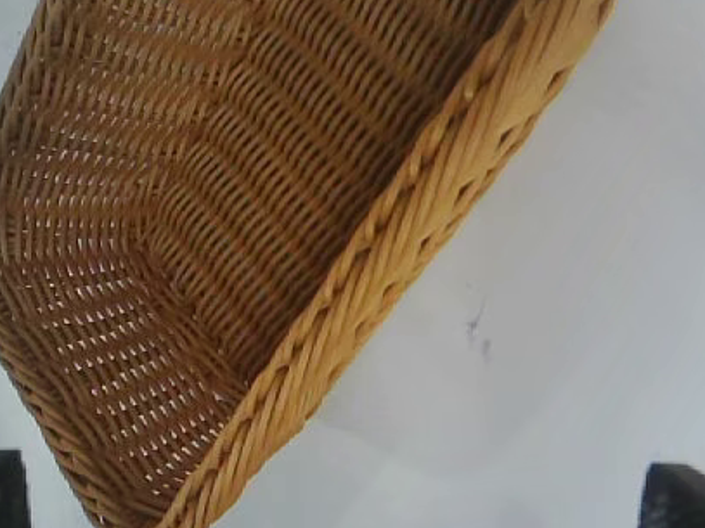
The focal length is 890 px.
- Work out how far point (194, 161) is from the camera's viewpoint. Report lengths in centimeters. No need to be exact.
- 38 centimeters
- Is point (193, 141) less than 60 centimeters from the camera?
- yep
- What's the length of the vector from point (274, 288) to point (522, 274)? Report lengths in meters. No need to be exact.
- 0.11 meters
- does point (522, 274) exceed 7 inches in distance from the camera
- yep
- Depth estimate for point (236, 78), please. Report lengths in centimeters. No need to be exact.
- 36 centimeters
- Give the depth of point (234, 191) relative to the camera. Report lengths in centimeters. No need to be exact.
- 37 centimeters
